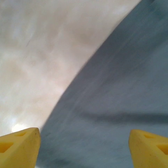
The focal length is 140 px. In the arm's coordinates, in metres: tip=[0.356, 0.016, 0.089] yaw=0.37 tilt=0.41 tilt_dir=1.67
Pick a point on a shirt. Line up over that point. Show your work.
Shirt: at (142, 87)
Going straight down, the gripper lands at: (77, 109)
Gap right in the image ~ 0.080 m
Gap up in the image ~ 0.027 m
Image right, in the arm's axes = (cos(yaw), sin(yaw)) = (cos(0.37), sin(0.37)) = (0.932, 0.362)
Image up, in the arm's axes = (-sin(yaw), cos(yaw)) = (-0.362, 0.932)
Move = gap right * image right + gap up * image up = 0.080 * (0.932, 0.362) + 0.027 * (-0.362, 0.932) = (0.065, 0.054) m
Target = tip + move = (0.356, 0.016) + (0.065, 0.054) = (0.421, 0.070) m
Length of the move = sqrt(0.065**2 + 0.054**2) = 0.085 m
Lined up before the move (within 0.02 m)? 0.085 >= 0.02, so no
